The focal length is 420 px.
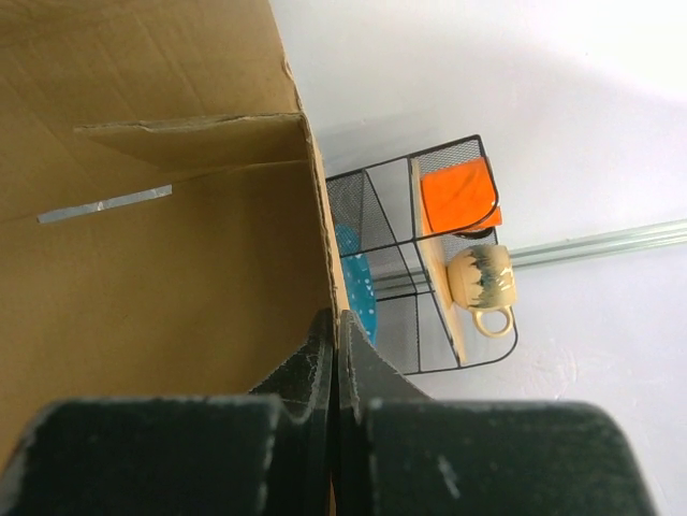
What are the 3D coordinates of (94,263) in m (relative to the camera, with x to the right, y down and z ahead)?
(-0.113, 0.002, 0.191)

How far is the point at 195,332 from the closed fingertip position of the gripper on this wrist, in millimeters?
63

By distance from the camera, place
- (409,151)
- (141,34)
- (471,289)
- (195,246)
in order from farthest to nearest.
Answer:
1. (409,151)
2. (471,289)
3. (195,246)
4. (141,34)

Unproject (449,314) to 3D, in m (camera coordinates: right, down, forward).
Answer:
(0.148, 0.076, 0.577)

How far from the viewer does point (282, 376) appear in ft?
0.28

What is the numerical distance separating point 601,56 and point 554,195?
0.22 meters

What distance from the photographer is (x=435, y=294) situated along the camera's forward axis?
1.727 feet

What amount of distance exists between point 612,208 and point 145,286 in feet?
2.42

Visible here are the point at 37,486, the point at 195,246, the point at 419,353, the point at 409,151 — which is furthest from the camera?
the point at 419,353

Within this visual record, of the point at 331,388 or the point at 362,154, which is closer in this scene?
the point at 331,388

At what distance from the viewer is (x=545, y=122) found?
1.922ft

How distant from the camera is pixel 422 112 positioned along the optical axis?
1.943ft

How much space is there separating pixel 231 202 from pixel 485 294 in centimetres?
48.0

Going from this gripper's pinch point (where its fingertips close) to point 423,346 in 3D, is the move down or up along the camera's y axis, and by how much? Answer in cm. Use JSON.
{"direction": "down", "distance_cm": 12.9}

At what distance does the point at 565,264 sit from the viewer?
75.6 centimetres

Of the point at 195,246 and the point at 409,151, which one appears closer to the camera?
the point at 195,246

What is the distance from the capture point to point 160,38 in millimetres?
150

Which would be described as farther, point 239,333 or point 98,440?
point 239,333

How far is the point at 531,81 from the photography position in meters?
0.55

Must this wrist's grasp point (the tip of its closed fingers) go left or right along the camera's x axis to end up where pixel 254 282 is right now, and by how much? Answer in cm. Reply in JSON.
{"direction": "left", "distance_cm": 3.4}

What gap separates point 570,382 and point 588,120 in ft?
1.25

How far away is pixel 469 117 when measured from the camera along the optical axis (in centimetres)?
59.2

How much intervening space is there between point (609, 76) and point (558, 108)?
0.07m

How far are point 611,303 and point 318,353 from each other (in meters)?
0.73

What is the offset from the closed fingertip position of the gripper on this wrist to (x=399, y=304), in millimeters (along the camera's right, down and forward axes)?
(110, 64, 631)

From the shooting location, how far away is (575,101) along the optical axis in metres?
0.56

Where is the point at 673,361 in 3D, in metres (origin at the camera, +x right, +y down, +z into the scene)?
(0.478, 0.147, 0.598)
